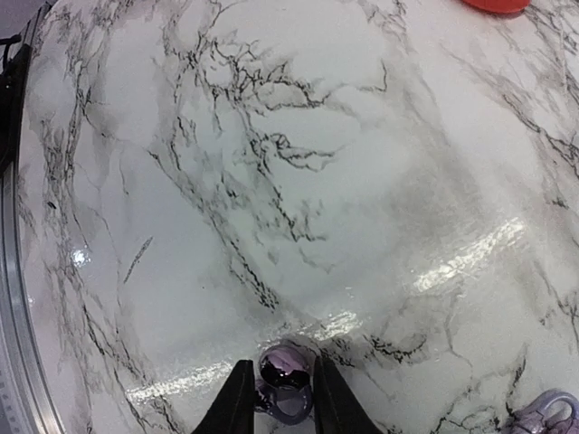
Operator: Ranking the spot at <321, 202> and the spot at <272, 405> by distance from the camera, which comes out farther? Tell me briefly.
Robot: That's the spot at <321, 202>.
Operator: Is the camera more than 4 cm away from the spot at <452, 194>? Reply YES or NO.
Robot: YES
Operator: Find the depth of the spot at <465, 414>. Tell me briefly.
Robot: The spot at <465, 414> sits about 8.2 cm away.
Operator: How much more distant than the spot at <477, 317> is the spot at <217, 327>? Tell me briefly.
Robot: The spot at <217, 327> sits 2.9 cm further back.
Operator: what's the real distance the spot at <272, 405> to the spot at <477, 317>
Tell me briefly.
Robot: Just about 7.4 cm.
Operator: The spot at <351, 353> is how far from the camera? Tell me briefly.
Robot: About 10.0 cm.
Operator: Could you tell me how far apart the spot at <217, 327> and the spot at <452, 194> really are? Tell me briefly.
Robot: Around 10.2 cm, point to point.
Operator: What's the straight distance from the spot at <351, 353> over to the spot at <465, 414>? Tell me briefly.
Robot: Around 5.0 cm, point to point.
